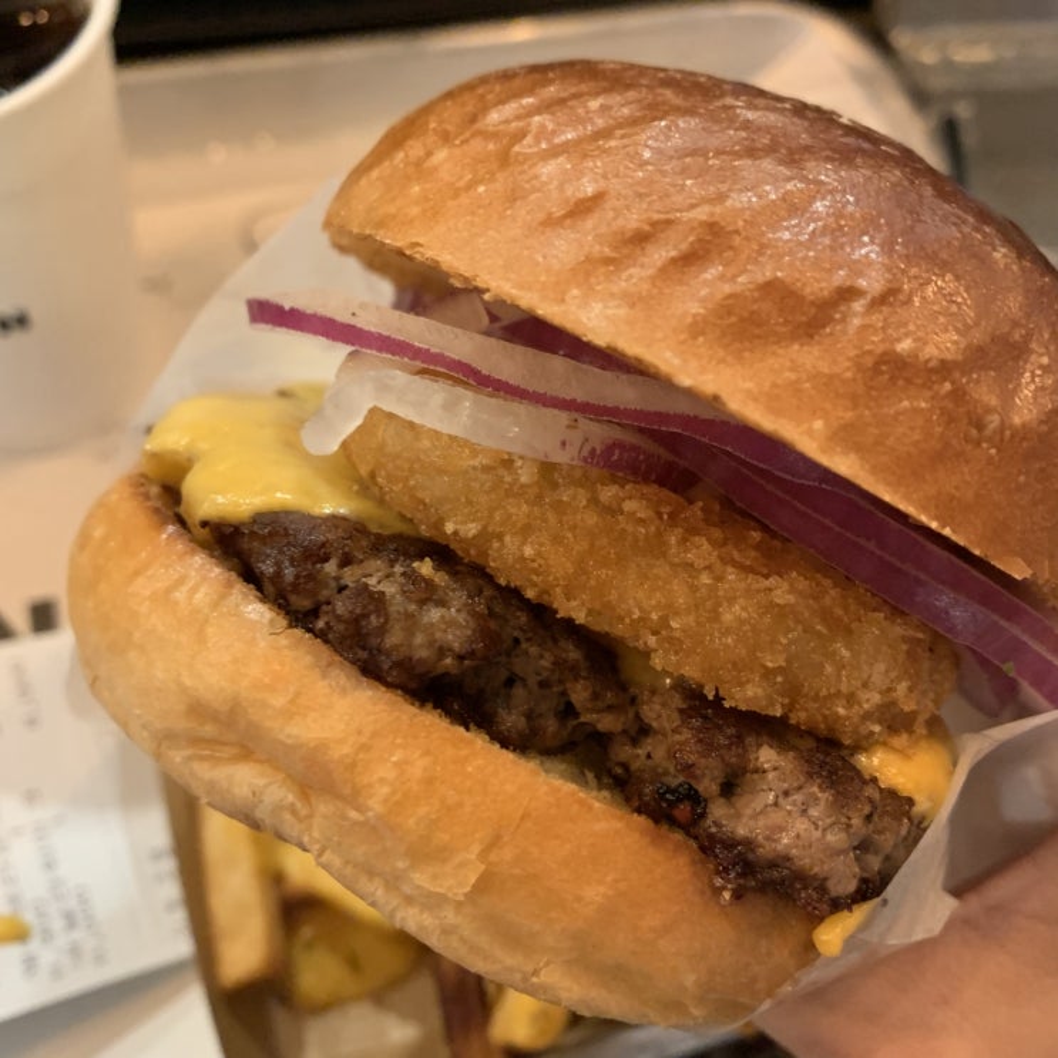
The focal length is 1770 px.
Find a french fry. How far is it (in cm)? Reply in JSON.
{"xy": [239, 903], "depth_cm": 26.4}
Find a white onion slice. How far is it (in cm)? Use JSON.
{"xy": [487, 425], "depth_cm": 21.7}
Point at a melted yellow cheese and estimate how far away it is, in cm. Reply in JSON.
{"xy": [257, 462], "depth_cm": 23.2}
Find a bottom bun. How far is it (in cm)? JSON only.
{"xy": [406, 795], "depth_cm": 21.2}
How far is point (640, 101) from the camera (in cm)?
22.3
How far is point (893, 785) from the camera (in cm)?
21.8
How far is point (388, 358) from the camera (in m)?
0.225
